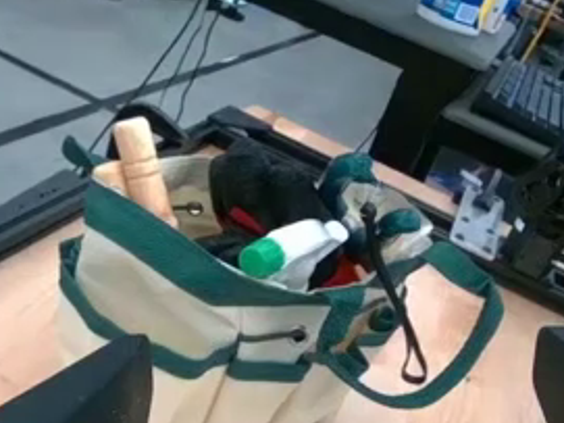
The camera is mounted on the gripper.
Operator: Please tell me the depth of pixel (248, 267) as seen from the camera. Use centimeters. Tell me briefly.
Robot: The camera sees pixel (248, 267) at a depth of 28.2 cm.
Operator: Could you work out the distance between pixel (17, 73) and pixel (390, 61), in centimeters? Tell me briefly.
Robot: The straight-line distance between pixel (17, 73) and pixel (390, 61) is 229.1 cm.
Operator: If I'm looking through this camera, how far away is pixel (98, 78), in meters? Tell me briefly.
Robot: In camera coordinates, pixel (98, 78) has a depth of 3.117 m.
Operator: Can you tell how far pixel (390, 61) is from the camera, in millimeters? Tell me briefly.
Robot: In camera coordinates, pixel (390, 61) has a depth of 1013 mm.
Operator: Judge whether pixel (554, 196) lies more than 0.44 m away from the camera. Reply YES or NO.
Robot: YES
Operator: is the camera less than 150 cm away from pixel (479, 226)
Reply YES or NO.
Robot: YES
